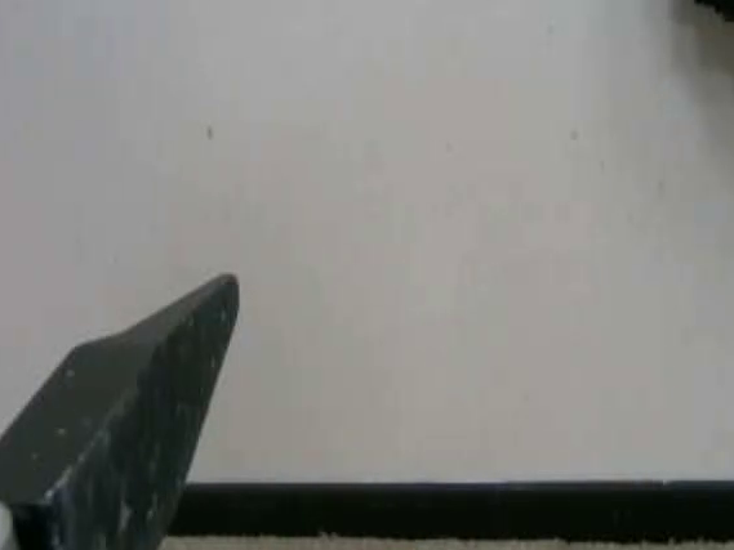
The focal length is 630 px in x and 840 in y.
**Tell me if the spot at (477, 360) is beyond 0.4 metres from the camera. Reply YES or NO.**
YES

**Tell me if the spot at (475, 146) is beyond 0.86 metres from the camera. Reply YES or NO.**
NO

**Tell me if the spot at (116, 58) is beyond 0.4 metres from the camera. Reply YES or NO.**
YES

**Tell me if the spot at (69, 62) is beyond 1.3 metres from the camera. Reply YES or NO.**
NO

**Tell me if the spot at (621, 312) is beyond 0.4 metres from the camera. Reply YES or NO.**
YES

